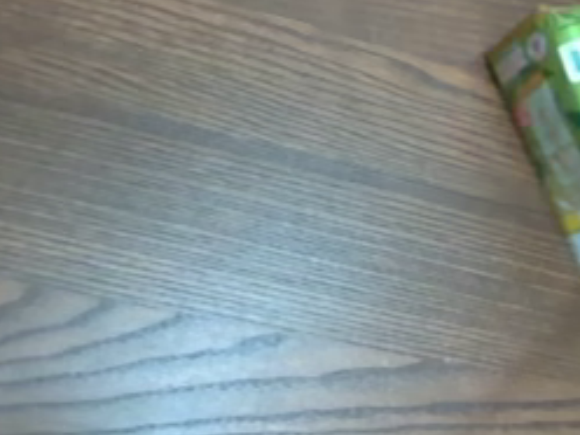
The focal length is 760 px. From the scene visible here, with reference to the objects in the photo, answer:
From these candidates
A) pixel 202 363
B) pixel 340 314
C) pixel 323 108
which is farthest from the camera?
pixel 323 108

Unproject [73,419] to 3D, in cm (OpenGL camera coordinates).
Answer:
(-9.0, -8.4, -31.6)

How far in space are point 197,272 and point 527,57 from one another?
0.206 metres

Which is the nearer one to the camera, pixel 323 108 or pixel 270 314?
pixel 270 314

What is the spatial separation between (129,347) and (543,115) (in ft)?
0.792

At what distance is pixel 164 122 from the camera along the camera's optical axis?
1.191ft

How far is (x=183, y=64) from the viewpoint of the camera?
375 mm

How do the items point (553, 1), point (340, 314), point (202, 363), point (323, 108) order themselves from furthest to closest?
point (553, 1)
point (323, 108)
point (340, 314)
point (202, 363)

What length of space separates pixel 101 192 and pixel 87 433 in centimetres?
10.5

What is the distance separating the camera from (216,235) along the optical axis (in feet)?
1.163

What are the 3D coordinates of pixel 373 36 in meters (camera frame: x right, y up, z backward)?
(0.045, 0.098, -0.410)

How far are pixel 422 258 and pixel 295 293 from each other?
6.9 cm

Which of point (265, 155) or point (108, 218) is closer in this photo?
point (108, 218)

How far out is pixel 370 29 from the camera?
1.349 ft

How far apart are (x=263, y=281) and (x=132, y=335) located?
64mm

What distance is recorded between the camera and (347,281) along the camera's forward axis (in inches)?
14.41

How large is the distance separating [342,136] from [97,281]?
0.142 m

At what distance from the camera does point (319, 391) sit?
0.347 m

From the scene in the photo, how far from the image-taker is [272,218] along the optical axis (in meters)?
0.365

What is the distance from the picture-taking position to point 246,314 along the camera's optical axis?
1.141 feet

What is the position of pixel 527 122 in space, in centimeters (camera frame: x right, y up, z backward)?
(12.8, 5.1, -41.1)

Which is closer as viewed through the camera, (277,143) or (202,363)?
(202,363)

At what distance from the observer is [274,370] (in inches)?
13.56
